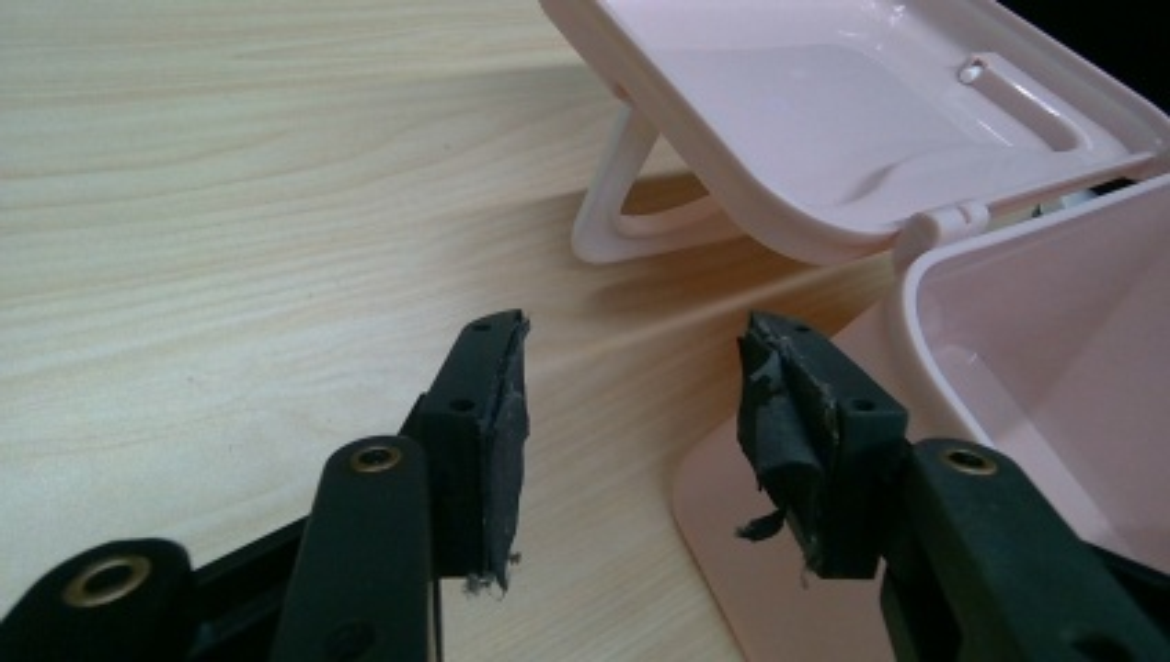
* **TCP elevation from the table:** 10.9 cm
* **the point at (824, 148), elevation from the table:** 8.7 cm
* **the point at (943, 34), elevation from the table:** 9.2 cm
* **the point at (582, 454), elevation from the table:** 0.0 cm
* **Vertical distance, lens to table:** 20.3 cm
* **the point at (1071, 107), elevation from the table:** 10.7 cm
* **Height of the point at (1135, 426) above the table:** 4.0 cm
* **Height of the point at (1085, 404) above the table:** 3.0 cm
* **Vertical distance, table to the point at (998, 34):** 10.5 cm
